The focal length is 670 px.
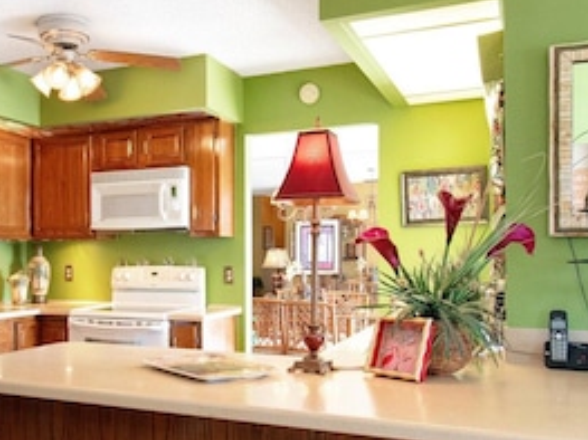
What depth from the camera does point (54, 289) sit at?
506cm

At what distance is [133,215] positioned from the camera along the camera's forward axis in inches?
174

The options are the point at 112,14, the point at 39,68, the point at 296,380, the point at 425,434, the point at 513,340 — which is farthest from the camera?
the point at 39,68

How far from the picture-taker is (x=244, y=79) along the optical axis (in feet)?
15.7

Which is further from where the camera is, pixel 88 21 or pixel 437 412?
pixel 88 21

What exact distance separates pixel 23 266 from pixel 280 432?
382 centimetres

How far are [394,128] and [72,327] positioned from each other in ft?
8.40

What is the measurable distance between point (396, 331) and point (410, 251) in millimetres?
3183

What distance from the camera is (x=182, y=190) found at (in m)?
4.38

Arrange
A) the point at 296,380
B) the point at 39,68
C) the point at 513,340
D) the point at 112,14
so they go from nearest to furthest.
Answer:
the point at 296,380
the point at 513,340
the point at 112,14
the point at 39,68

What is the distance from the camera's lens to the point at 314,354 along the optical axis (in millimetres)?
2001

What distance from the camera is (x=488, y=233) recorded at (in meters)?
2.03

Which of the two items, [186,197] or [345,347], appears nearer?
[345,347]

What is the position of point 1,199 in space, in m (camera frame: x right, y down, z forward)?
(-2.04, -0.15, 4.40)

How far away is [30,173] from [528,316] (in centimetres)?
363

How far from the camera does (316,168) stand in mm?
2010

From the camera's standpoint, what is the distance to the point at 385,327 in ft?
6.59

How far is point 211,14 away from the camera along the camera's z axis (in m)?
3.47

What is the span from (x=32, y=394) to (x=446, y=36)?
2.49 metres

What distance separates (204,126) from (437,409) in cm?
324

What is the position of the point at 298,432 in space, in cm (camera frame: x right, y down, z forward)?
(0, 57, 179)

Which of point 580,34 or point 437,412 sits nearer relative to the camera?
point 437,412

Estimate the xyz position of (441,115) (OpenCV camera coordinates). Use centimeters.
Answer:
(93, -68, 479)
